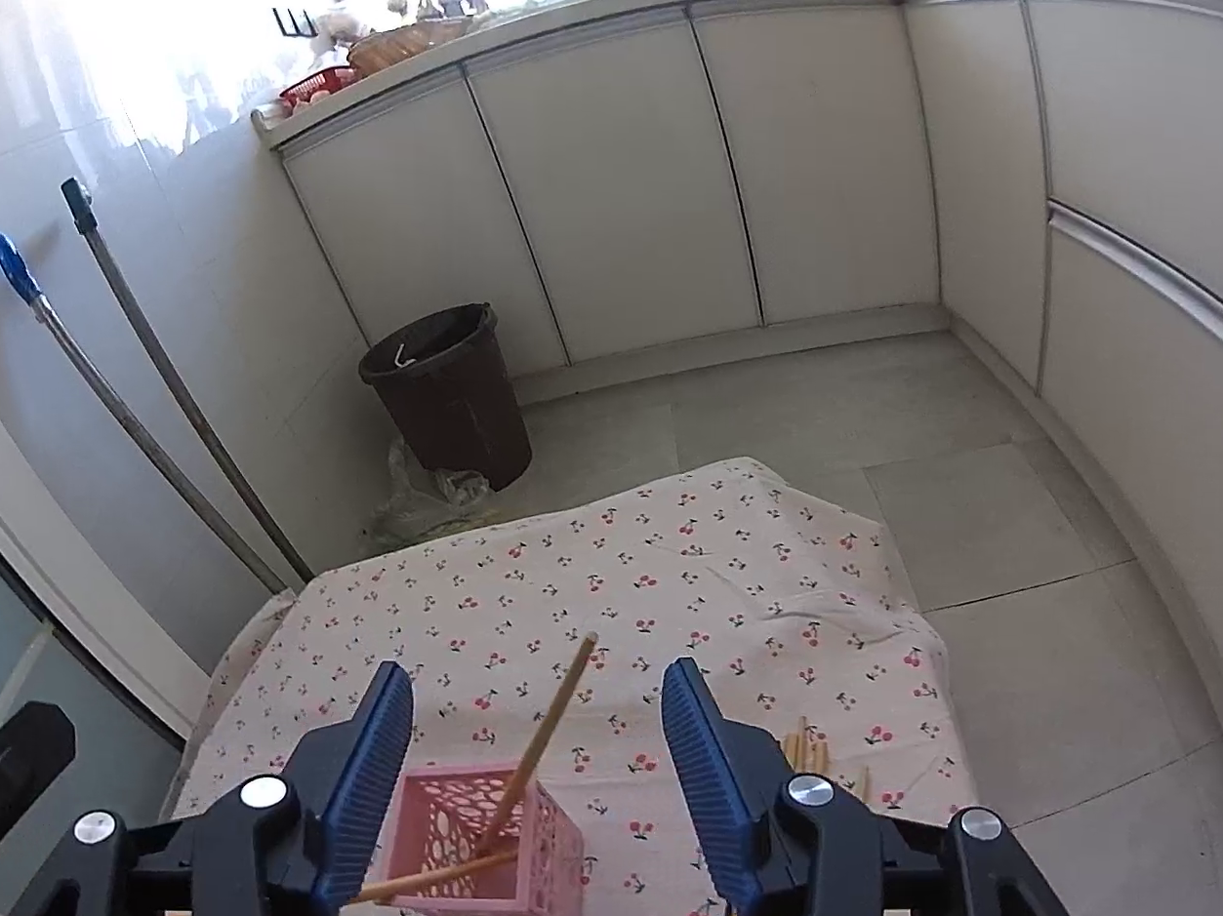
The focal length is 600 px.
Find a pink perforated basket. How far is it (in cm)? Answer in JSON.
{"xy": [443, 801], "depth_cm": 30.4}
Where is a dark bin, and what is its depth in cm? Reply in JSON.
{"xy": [438, 374], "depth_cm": 92.8}
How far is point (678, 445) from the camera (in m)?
1.039
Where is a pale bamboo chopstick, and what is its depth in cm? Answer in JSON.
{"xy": [509, 805], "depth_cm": 27.2}
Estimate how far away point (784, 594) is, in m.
0.406
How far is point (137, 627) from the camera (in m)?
0.477
